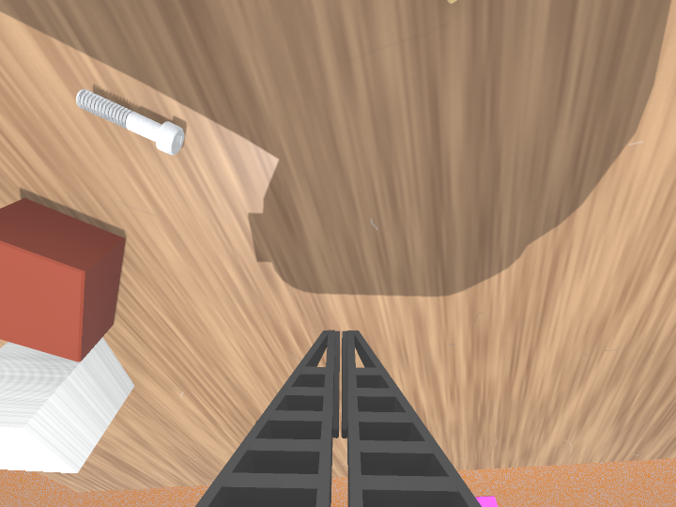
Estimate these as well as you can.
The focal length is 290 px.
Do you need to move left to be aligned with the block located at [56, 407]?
Yes.

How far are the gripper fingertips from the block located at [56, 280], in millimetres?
Approx. 102 mm.

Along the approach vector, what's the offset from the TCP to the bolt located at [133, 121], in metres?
Approx. 0.026 m.

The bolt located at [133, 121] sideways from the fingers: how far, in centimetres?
6.3 cm left.

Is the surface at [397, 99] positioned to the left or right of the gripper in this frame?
Right.

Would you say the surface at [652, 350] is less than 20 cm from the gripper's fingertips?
Yes.

